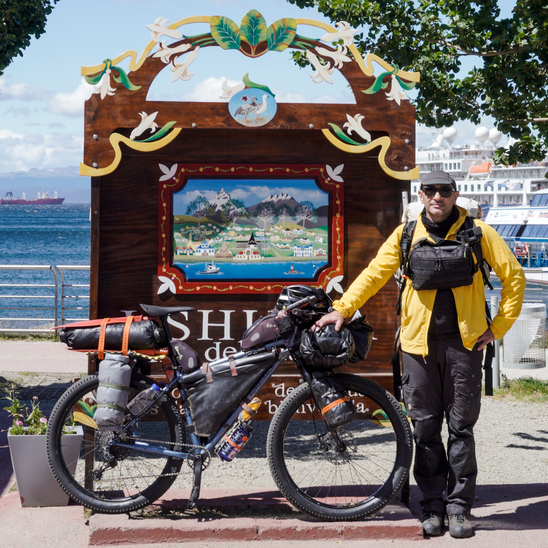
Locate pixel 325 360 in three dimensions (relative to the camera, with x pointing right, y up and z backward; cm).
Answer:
(29, -48, -373)

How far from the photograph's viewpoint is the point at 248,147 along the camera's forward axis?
16.1 ft

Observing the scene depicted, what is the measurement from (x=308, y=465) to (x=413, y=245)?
1616 mm

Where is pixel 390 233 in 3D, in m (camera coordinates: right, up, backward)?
(0.88, 0.31, -5.05)

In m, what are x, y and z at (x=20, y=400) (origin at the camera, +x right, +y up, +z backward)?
(-2.62, -1.31, -6.90)

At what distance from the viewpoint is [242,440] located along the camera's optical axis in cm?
383

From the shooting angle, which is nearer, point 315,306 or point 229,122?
point 315,306

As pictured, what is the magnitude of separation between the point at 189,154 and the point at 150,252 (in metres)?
0.78

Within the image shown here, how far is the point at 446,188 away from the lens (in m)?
3.75

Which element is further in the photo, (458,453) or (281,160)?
(281,160)

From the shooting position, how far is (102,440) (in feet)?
12.8

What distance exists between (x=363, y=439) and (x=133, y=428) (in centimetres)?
226

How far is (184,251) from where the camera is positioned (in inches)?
196

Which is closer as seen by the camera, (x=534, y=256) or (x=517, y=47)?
(x=517, y=47)

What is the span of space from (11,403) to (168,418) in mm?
3839

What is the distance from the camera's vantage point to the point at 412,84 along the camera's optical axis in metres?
4.78

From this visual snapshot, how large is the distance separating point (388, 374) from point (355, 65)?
2253 mm

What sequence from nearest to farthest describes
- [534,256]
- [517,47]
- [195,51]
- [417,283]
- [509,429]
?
[417,283] < [195,51] < [509,429] < [517,47] < [534,256]

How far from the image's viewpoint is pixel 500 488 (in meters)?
4.66

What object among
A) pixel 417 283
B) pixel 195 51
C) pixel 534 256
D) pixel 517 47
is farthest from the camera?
pixel 534 256

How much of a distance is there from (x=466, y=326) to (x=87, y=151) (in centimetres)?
279

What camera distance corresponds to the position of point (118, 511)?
12.6ft

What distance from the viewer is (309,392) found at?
384cm
